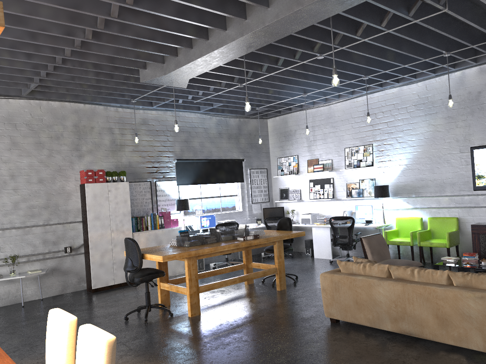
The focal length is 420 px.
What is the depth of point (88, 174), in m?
7.964
